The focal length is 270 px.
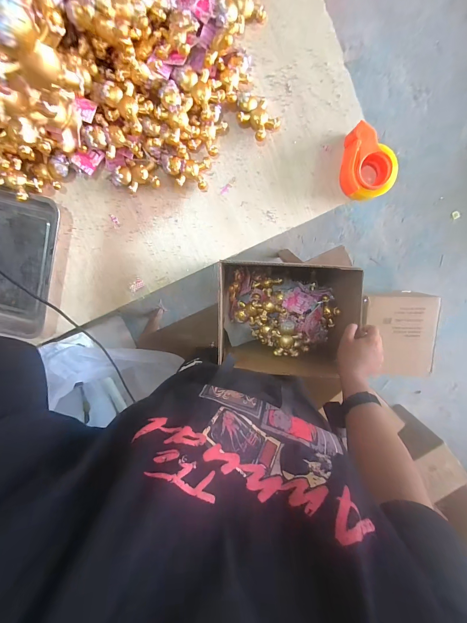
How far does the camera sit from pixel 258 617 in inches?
6.58

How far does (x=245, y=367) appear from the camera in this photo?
26.58 inches

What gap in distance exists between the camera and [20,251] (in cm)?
66.5

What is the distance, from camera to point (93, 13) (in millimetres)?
459

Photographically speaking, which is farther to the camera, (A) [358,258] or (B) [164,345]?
(A) [358,258]

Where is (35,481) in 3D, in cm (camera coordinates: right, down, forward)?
(-13.2, 11.4, 17.8)

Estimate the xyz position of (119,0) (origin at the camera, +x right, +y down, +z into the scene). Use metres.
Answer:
(-0.206, -0.561, 0.481)

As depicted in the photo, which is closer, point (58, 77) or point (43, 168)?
point (58, 77)

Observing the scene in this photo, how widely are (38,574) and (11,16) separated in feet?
1.350

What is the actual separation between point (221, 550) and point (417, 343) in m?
1.302

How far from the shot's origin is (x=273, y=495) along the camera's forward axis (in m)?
0.246

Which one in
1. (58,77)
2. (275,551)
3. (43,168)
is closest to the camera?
(275,551)

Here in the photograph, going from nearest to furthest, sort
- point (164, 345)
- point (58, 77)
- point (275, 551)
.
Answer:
point (275, 551) < point (58, 77) < point (164, 345)

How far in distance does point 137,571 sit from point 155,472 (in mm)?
59

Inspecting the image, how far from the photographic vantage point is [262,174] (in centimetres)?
66.2

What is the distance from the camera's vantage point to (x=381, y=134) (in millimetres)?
1293

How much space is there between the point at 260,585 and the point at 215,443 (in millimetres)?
106

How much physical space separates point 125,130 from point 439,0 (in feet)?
5.418

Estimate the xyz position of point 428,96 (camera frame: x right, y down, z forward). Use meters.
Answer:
(0.911, -1.003, 1.245)

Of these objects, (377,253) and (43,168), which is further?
(377,253)

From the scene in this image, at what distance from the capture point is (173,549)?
0.604 feet

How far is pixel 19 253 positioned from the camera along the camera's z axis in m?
0.667

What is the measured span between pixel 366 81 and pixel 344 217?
24.13 inches
